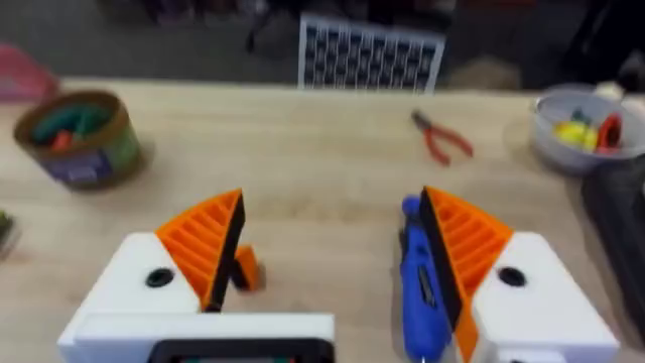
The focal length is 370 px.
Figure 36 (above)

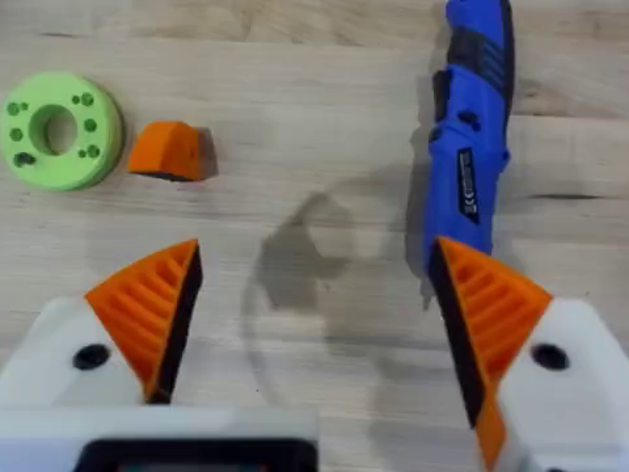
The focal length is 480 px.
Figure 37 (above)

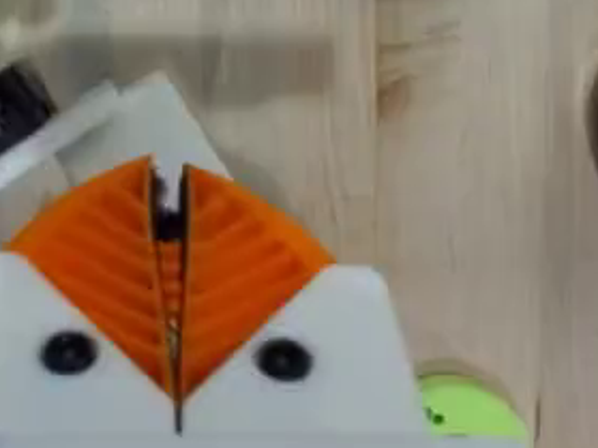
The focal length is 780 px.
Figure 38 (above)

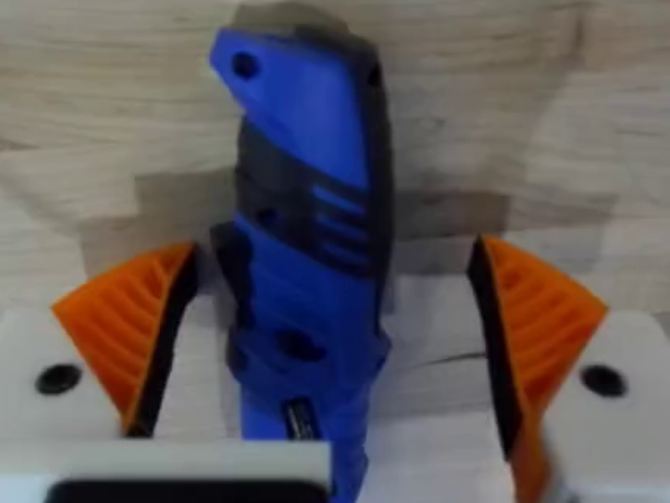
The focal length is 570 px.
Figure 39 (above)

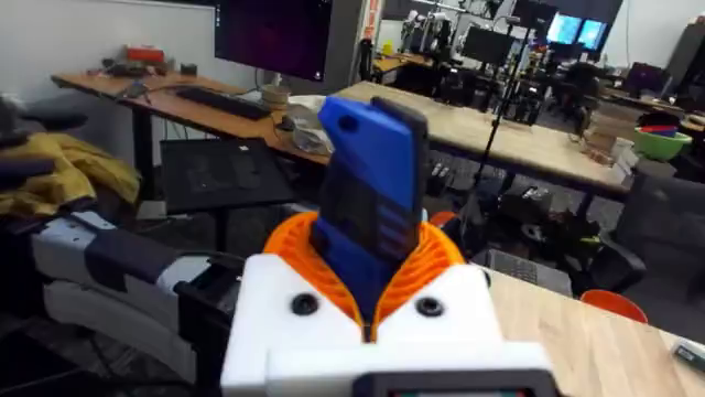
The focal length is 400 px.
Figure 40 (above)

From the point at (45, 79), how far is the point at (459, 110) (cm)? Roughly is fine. 220 centimetres.
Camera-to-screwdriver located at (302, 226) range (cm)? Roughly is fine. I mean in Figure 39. 16 centimetres.
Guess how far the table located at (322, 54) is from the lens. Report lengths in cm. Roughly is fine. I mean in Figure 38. 41 centimetres.
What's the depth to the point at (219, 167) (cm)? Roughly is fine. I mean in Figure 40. 102 centimetres.
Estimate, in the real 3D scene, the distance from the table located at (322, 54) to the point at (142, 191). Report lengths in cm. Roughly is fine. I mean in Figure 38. 25 centimetres.
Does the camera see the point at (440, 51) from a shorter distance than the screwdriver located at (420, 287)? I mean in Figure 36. No.
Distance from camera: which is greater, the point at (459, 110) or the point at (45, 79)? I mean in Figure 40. The point at (459, 110).
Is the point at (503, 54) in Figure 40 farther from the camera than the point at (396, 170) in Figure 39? Yes.
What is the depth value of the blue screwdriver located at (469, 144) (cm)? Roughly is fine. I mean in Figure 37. 32 centimetres.
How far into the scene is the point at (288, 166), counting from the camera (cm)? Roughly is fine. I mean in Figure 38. 42 centimetres.
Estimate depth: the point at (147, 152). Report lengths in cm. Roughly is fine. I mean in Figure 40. 225 centimetres.
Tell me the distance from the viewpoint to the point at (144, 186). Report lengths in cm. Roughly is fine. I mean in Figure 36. 55 centimetres.
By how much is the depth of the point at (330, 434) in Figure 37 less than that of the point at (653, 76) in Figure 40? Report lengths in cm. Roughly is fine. 434 centimetres.
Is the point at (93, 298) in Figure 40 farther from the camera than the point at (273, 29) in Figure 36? No.
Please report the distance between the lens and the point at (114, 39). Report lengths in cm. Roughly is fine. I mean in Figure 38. 39 centimetres.
